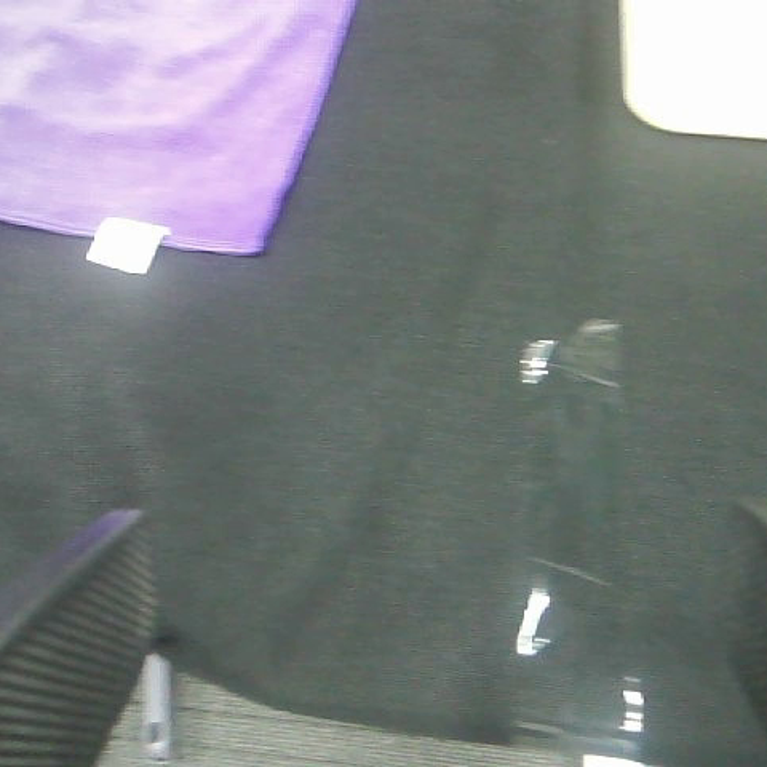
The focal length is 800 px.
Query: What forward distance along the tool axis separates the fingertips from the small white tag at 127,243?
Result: 31.4 centimeters more.
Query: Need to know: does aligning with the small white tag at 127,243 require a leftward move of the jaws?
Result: yes
